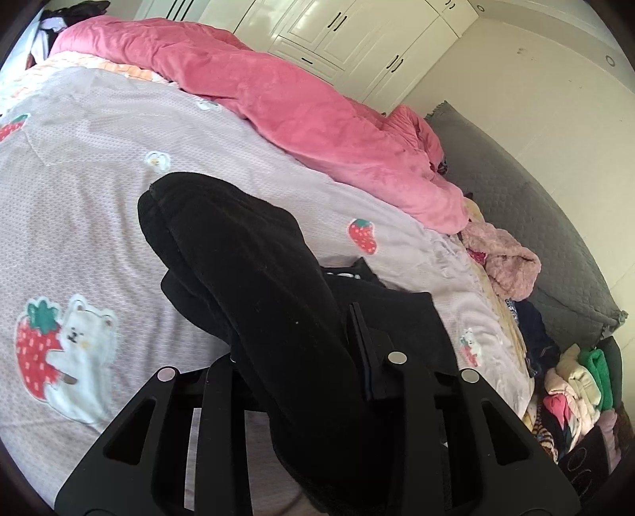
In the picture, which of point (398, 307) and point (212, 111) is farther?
point (212, 111)

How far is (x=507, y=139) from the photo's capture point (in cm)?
133.6

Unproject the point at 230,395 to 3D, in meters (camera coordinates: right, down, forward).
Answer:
(-0.025, 0.042, 0.060)

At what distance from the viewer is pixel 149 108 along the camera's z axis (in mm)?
255

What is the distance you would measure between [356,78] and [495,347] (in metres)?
2.695

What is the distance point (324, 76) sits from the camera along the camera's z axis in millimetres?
2070

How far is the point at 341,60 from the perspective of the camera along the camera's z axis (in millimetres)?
1946

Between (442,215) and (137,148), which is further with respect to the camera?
(442,215)

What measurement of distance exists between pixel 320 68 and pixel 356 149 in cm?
231.8

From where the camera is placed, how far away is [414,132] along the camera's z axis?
105.5cm

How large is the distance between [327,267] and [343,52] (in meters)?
2.608

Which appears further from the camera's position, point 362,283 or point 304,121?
point 304,121

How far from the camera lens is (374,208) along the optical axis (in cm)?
46.3

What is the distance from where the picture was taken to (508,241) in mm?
891

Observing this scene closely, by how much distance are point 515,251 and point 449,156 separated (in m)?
1.011

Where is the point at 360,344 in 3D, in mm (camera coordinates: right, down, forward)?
(15, 33, 82)

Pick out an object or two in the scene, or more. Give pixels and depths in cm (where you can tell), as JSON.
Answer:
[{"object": "printed strawberry-and-bear motif", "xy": [59, 349]}, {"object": "grey headboard cushion", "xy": [535, 222]}, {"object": "pink duvet", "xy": [317, 111], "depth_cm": 41.2}, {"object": "lilac bedsheet", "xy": [99, 166]}]

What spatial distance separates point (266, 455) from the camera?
13.0 cm
